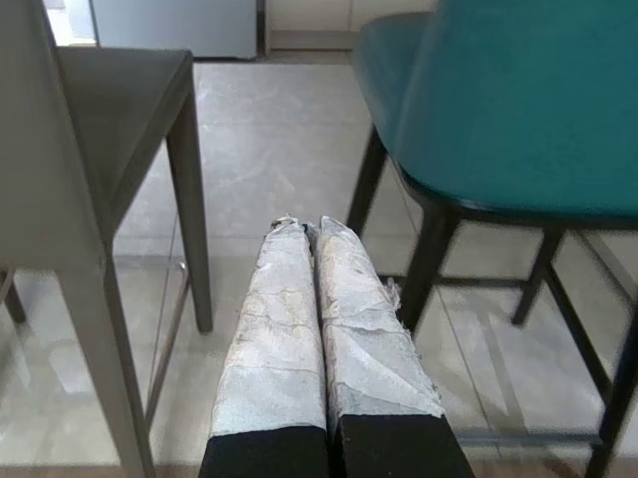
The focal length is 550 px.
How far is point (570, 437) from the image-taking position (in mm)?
848

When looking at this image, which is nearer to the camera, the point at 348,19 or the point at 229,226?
the point at 229,226

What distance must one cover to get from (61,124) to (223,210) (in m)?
1.10

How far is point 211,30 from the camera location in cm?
217.7

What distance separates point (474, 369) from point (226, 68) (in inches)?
61.34

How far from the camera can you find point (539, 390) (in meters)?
1.08

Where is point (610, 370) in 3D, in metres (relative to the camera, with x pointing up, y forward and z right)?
(-0.261, 1.135, 0.567)

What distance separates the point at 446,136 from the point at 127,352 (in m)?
0.38

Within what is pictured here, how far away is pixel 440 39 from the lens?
0.47m

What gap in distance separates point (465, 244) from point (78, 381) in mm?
952

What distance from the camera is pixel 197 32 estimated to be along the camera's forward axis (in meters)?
2.18

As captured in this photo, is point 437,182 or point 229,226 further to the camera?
point 229,226

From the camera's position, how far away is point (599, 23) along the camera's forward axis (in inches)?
15.79

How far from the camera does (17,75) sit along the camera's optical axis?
32.7 cm

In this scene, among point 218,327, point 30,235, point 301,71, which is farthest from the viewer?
point 301,71

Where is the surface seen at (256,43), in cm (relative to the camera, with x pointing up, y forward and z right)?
(78.1, 224.8, -25.7)

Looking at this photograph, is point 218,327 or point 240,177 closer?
point 218,327

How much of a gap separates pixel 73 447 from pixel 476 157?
791 millimetres

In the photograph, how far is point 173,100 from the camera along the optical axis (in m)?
0.68

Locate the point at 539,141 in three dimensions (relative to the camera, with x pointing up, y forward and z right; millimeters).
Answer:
(79, 477, 178)

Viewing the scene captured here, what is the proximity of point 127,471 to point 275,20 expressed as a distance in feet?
6.61

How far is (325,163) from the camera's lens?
1687 mm

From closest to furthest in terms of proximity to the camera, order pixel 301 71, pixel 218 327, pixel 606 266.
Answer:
pixel 218 327 → pixel 606 266 → pixel 301 71
